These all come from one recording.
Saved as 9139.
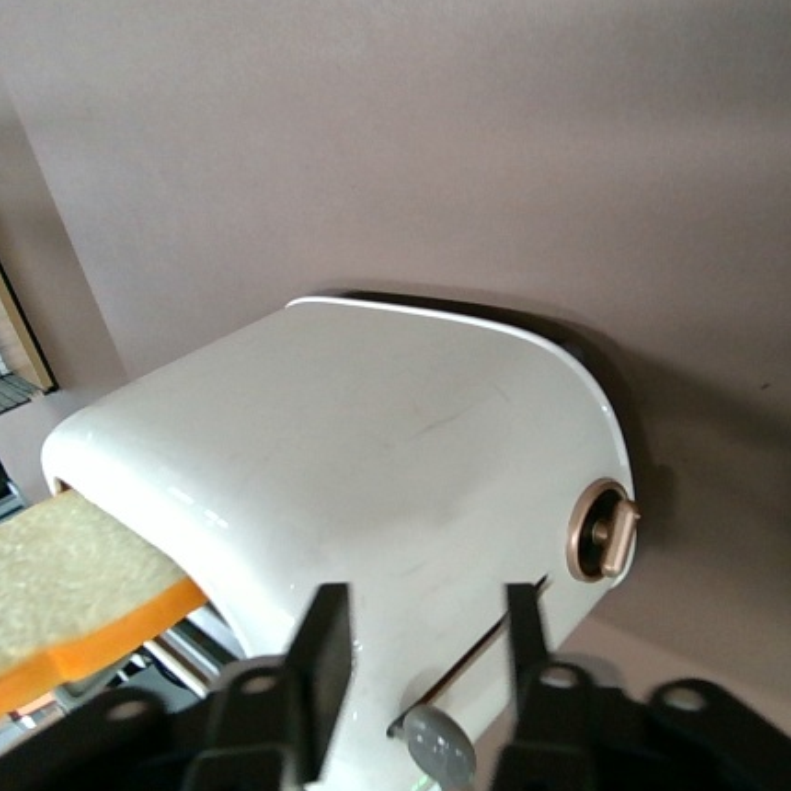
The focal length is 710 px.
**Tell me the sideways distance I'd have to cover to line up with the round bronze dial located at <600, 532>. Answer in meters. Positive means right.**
0.056

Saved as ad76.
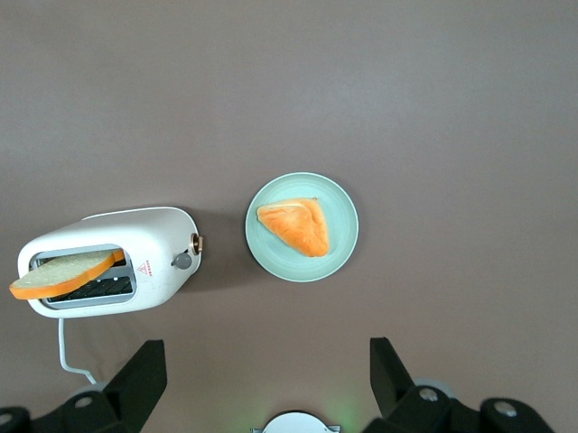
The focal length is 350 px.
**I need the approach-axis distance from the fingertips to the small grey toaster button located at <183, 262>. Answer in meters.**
0.341

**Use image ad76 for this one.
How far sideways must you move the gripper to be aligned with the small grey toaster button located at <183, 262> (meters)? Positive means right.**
-0.149

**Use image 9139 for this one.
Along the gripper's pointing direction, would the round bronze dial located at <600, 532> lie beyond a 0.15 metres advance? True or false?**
false

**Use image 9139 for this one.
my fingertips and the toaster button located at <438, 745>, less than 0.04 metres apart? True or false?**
false

